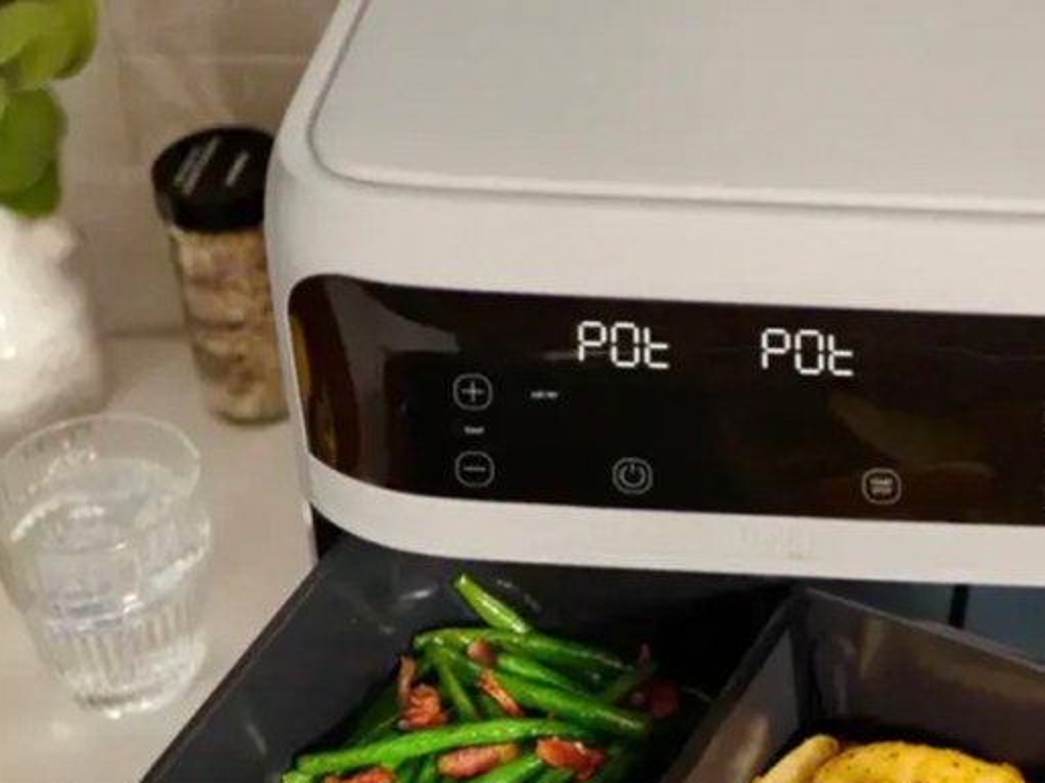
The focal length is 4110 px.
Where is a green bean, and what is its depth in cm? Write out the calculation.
Pixel: (419, 747)
Edges: (283, 773), (570, 725)
Apparent span = √((570 − 283)² + (773 − 725)²) = 291 px
Physical span ≈ 9.3 cm
Depth = focal length × physical span / apparent span = 4110 × 9.3 / 291 = 131.4 cm
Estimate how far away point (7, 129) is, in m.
1.42
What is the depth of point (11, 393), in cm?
149.5
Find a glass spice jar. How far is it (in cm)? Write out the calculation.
Pixel: (224, 267)
Edges: (206, 131), (247, 424)
Apparent span = √((247 − 206)² + (424 − 131)²) = 296 px
Physical span ≈ 10.5 cm
Depth = focal length × physical span / apparent span = 4110 × 10.5 / 296 = 145.8 cm
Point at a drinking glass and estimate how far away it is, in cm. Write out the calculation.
Pixel: (106, 556)
Edges: (74, 419), (141, 710)
Apparent span = √((141 − 74)² + (710 − 419)²) = 299 px
Physical span ≈ 10.2 cm
Depth = focal length × physical span / apparent span = 4110 × 10.2 / 299 = 140.2 cm
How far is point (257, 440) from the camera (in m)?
1.50
